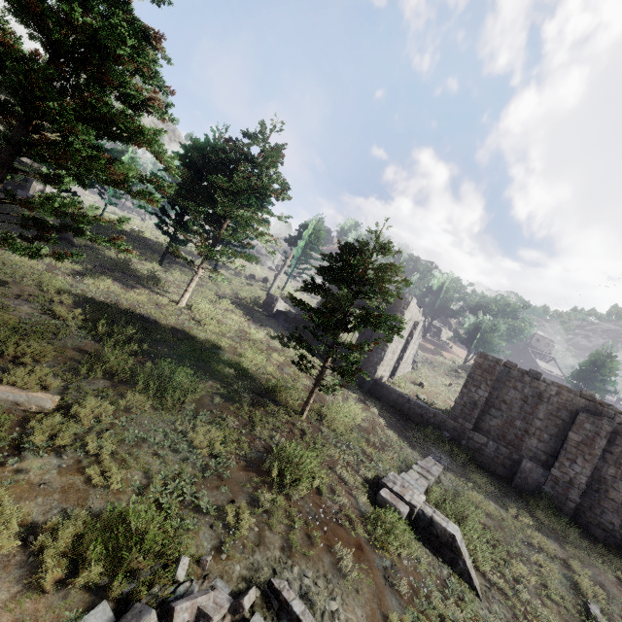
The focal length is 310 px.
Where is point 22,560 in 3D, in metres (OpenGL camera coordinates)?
(-4.01, -3.47, -4.33)

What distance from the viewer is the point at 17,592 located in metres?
4.00

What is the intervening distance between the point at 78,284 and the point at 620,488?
26.2 m

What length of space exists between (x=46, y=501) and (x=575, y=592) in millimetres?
15422

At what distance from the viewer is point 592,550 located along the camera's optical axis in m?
13.0

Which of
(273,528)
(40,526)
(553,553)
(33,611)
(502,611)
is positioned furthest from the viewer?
(553,553)

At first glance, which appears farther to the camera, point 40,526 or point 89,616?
point 40,526

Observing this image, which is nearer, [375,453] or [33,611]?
[33,611]

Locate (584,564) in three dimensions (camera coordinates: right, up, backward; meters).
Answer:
(10.43, -9.65, -11.85)

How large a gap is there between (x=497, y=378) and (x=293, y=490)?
14.7m

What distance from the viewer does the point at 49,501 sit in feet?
16.9

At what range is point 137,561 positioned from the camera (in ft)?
16.0

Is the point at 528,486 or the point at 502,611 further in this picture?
the point at 528,486

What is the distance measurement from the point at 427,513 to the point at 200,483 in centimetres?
677

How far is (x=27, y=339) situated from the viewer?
852 cm

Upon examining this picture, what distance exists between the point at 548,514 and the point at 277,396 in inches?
520

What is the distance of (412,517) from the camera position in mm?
9305

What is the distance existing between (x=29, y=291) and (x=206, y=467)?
990 cm

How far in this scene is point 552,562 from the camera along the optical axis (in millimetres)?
11367

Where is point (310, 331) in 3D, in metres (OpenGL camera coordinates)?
(-0.02, -0.78, -11.59)

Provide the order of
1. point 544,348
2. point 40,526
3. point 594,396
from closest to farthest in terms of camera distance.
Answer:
point 40,526 → point 594,396 → point 544,348

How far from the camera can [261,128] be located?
57.5 feet

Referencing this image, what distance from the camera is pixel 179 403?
9219mm
